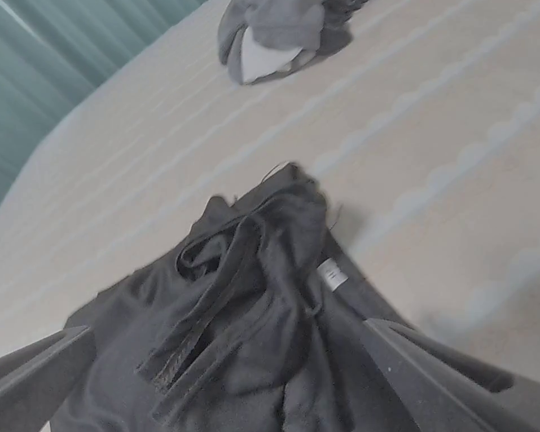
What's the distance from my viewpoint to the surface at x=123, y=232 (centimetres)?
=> 33 cm
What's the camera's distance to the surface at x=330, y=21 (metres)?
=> 0.30 m
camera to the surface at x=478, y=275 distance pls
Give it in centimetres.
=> 15 cm
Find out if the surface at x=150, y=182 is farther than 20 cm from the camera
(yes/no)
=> yes
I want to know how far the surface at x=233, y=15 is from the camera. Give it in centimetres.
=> 38 cm
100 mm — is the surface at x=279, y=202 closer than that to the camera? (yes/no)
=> no
